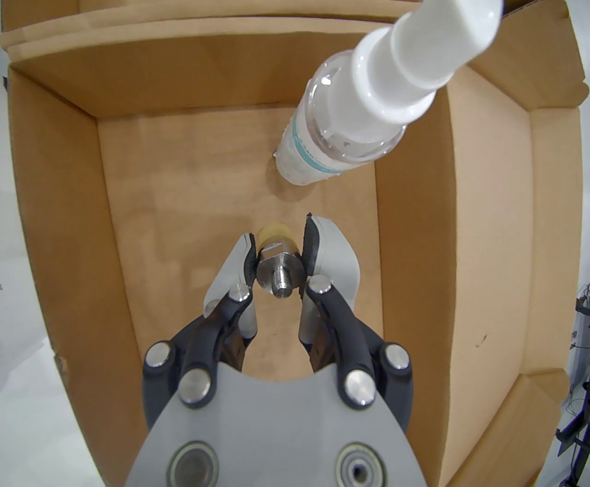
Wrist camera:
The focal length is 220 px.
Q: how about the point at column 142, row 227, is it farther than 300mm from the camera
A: No.
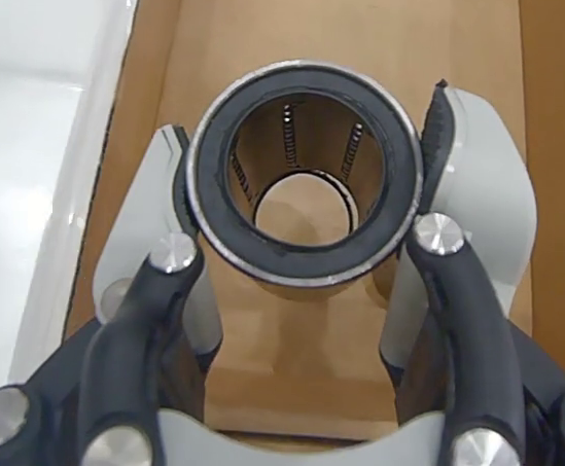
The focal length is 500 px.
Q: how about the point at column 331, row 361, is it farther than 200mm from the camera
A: Yes.
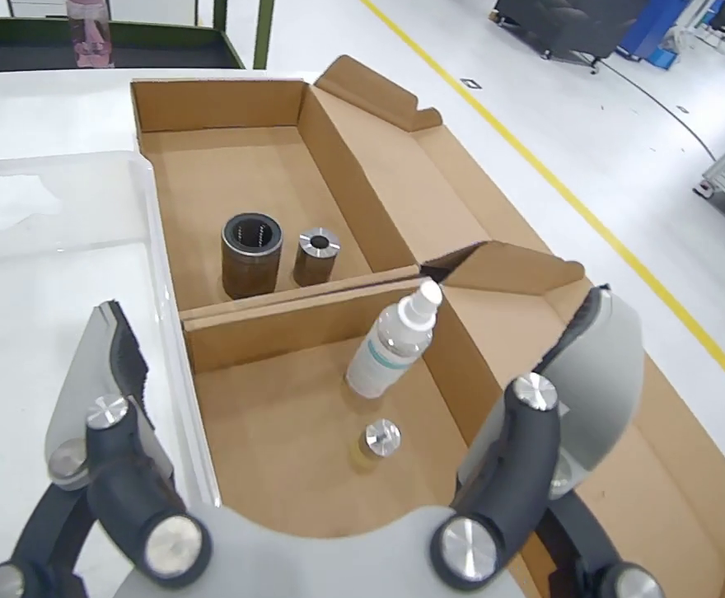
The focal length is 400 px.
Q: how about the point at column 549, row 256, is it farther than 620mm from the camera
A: No.
